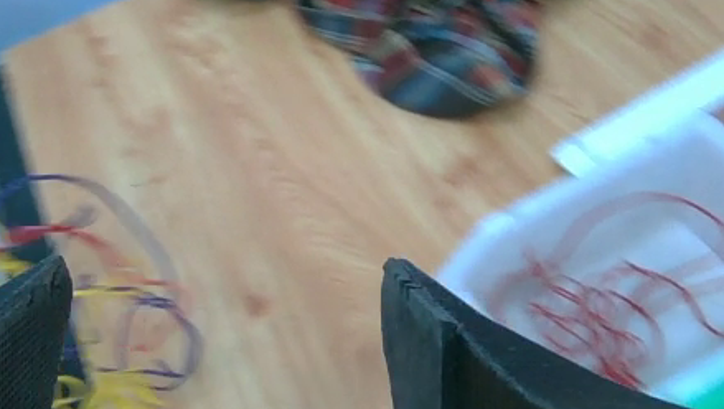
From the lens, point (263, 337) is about 17.5 inches away.
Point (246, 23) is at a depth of 23.4 inches.
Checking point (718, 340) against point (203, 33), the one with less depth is point (718, 340).
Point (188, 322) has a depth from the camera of 17.8 inches.
